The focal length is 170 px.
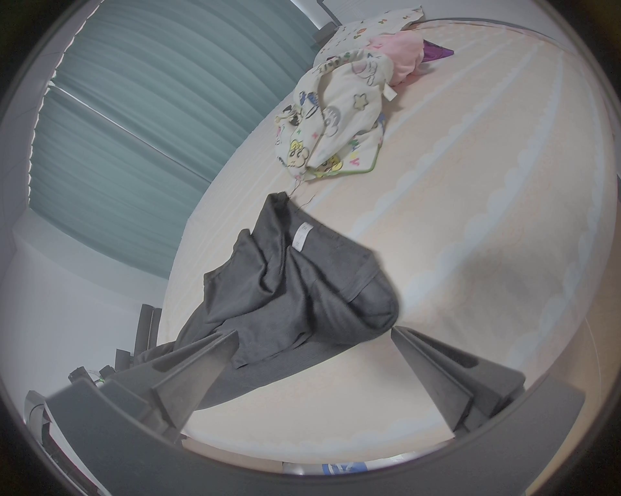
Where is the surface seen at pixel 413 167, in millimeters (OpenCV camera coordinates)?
(98, -77, 135)

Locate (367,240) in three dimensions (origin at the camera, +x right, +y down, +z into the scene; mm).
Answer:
(49, -7, 139)

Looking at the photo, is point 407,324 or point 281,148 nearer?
point 407,324

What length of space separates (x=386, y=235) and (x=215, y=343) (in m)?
0.137

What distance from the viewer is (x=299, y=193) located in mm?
236

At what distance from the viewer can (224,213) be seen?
1.497 feet

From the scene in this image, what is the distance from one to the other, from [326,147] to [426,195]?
0.381ft

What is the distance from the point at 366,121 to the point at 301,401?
0.285m

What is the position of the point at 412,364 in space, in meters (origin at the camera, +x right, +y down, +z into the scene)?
(0.050, 0.056, 0.064)

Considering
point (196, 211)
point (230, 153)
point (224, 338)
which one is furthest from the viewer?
point (230, 153)

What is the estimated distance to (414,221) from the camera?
0.117 metres

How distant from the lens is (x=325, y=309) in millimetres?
126

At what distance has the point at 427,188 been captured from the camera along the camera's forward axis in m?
0.119

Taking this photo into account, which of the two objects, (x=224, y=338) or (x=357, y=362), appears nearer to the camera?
(x=224, y=338)

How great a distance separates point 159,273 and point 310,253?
8.831 ft

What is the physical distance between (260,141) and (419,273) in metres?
0.723

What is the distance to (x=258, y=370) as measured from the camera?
14.6cm

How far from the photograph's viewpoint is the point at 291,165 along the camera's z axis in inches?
7.76

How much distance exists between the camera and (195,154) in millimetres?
1180

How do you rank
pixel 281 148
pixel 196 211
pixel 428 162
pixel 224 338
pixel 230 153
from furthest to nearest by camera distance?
1. pixel 230 153
2. pixel 196 211
3. pixel 281 148
4. pixel 428 162
5. pixel 224 338

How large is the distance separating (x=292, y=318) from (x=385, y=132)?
0.781 ft

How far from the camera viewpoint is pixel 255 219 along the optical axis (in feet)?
0.977

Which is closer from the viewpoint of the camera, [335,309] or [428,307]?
[428,307]
